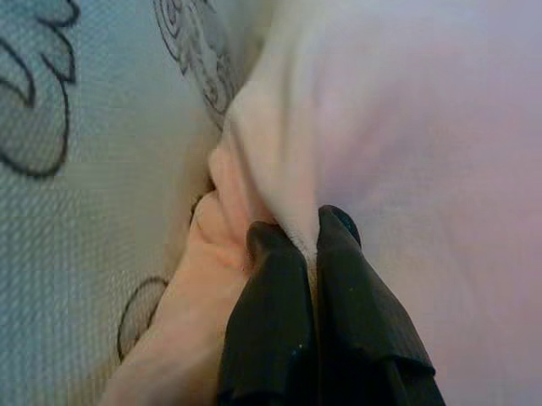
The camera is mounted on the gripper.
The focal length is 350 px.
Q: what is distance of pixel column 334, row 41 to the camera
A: about 115 millimetres
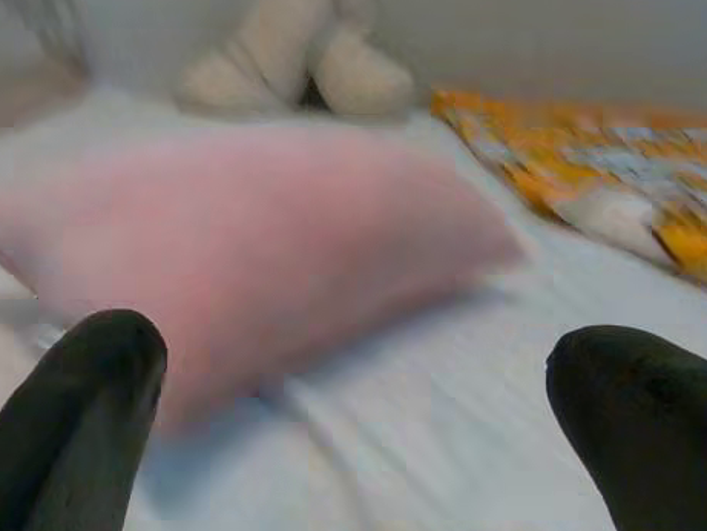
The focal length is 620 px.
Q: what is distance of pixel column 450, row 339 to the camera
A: about 530 millimetres
